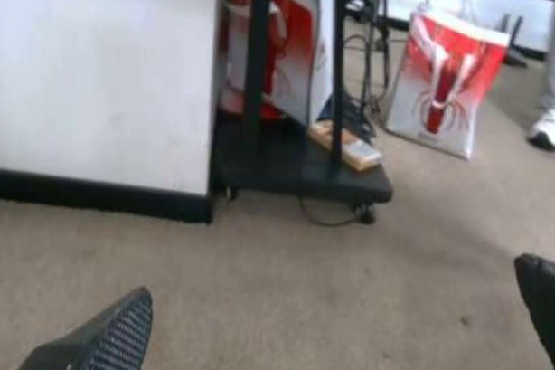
Estimate the bag seen at (x=452, y=58)'s real width, not how big it looks in the image.
27.5 centimeters

Is the bag seen at (x=452, y=58) or the black stand seen at (x=258, y=155) the nearer one?
the black stand

